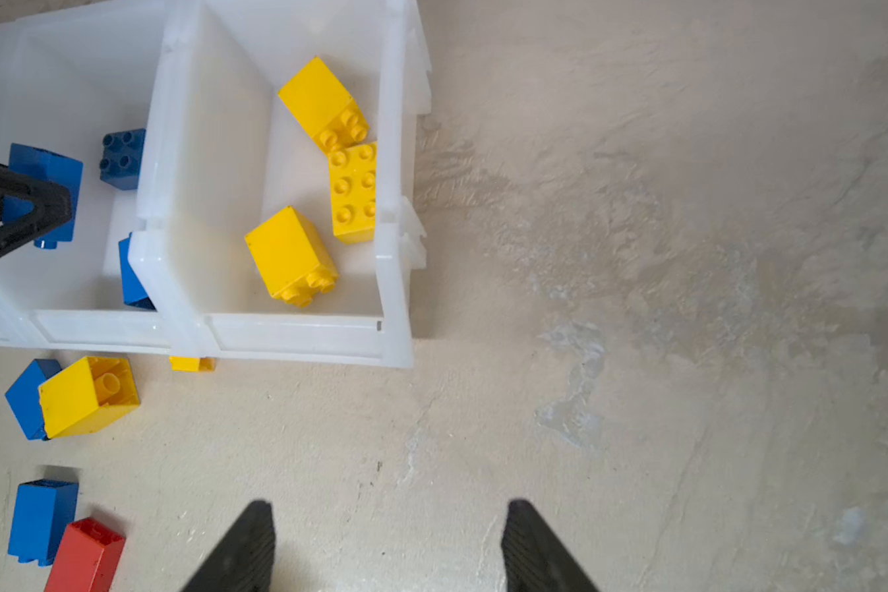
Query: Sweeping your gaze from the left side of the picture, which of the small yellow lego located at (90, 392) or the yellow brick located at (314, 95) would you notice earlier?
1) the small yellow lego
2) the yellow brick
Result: 1
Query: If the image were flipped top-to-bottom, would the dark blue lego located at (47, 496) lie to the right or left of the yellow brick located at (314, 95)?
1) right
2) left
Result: 2
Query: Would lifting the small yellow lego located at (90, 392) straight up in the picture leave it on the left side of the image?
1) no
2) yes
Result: 2
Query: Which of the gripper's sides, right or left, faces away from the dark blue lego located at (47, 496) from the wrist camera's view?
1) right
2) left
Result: 1
